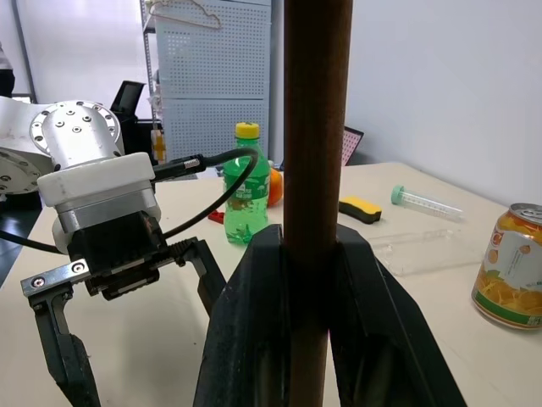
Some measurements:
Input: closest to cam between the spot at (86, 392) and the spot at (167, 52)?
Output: the spot at (86, 392)
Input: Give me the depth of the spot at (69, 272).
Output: 7.1 in
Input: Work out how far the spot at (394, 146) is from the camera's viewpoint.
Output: 34.8 in
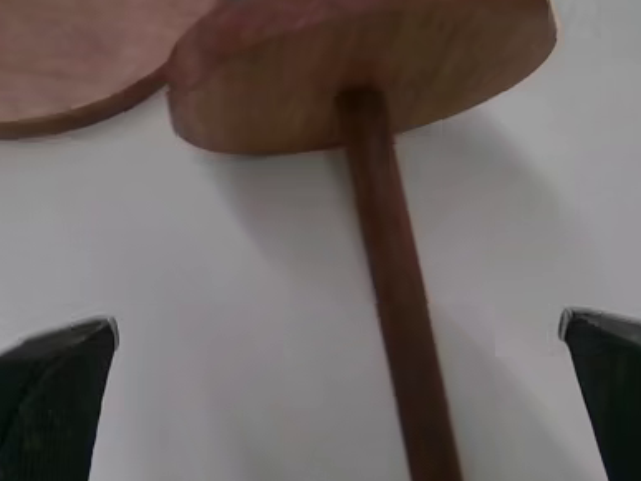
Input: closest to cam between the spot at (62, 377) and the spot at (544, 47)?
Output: the spot at (62, 377)
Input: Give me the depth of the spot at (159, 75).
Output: 7.7 in
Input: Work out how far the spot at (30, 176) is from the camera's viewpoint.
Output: 7.3 in
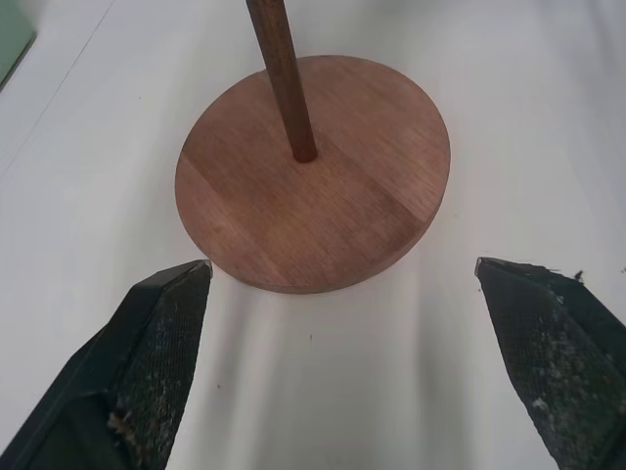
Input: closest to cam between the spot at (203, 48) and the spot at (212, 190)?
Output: the spot at (212, 190)
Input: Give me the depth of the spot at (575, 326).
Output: 2.5 in
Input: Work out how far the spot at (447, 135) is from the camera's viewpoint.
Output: 7.3 in
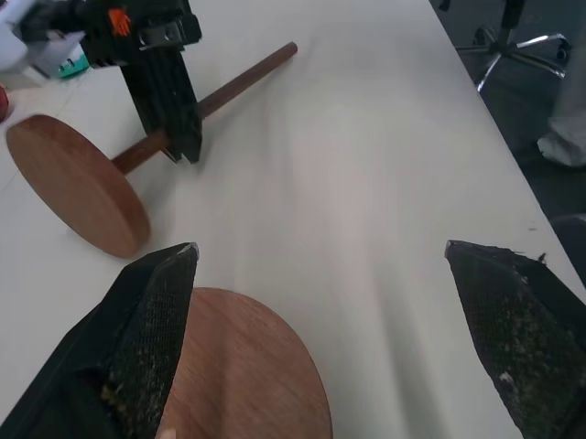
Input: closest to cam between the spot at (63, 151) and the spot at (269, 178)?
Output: the spot at (63, 151)
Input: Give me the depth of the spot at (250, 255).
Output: 8.3 in
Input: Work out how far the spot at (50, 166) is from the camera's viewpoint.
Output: 7.2 in
